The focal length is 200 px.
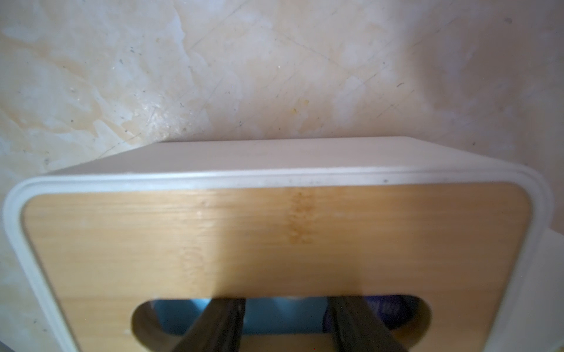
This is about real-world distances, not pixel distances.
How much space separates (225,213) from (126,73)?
10.2cm

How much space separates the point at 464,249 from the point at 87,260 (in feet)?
0.427

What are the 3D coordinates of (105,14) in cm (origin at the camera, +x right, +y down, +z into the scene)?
(-9.1, -7.6, 10.0)

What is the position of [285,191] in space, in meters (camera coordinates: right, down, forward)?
(0.001, 0.005, 0.061)

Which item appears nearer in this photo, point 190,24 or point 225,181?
point 225,181

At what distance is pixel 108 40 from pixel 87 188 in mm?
88

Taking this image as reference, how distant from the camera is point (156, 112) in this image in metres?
0.114

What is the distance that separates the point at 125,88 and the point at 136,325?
0.110m

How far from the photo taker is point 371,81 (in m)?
0.108

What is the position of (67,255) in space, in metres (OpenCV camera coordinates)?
(-0.074, 0.026, 0.067)

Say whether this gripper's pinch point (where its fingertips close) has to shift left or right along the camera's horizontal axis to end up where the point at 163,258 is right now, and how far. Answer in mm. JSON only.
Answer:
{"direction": "left", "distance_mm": 42}

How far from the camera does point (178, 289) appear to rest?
7.3 centimetres

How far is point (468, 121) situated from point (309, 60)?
97 mm

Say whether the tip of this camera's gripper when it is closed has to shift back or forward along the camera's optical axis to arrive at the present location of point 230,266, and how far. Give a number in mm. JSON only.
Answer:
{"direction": "back", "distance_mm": 25}

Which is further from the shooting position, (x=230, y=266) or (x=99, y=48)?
(x=99, y=48)

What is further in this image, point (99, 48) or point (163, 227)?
point (99, 48)

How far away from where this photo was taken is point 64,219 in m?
0.063

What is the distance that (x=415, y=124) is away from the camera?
114mm

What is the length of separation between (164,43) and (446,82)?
0.153 metres

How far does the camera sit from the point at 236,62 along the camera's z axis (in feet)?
0.348

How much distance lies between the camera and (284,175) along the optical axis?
0.199ft

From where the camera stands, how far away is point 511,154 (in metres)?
0.119

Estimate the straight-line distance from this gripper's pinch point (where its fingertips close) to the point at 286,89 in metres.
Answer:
0.095

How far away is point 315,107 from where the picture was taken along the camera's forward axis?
11.2 centimetres

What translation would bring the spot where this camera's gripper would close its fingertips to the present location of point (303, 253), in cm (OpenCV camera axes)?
(0.6, -2.5, -2.7)
